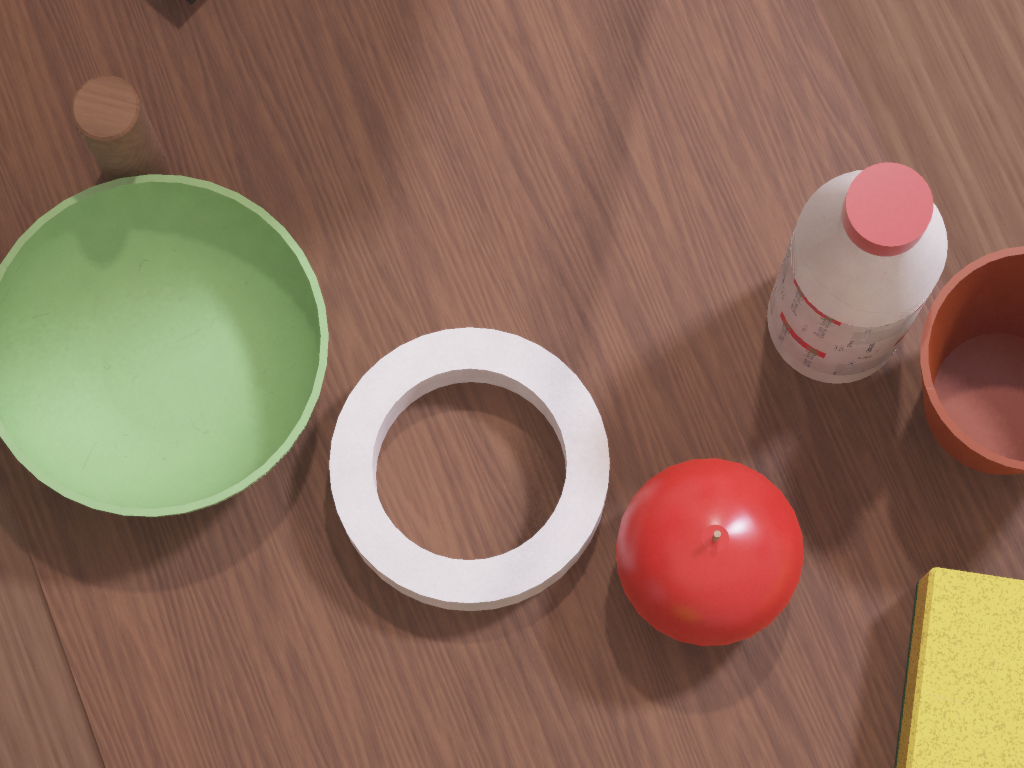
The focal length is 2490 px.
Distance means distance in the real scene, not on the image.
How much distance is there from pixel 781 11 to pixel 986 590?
0.850 feet

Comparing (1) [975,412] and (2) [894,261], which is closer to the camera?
(2) [894,261]

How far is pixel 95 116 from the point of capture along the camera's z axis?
0.94m

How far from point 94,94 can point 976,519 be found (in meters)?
0.38

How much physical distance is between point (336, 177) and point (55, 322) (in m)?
0.13

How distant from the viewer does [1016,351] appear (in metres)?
1.00

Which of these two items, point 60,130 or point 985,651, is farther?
point 60,130

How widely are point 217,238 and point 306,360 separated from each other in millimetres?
64

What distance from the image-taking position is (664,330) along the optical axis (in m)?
1.00

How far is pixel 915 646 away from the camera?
0.96 m

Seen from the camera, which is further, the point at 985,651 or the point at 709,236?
the point at 709,236

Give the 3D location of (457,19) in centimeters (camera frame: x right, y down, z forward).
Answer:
(-2.3, -15.2, 103.5)

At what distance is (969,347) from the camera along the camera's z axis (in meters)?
1.00

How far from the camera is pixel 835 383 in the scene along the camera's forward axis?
100.0 centimetres

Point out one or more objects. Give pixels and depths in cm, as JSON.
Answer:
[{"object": "bowl", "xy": [157, 345], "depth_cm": 100.2}, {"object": "bottle", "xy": [856, 273], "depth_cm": 87.7}]

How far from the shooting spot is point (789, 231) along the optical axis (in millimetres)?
1014

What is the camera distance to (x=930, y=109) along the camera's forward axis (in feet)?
3.37

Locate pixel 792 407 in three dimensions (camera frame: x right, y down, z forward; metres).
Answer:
(0.112, 0.009, 0.998)
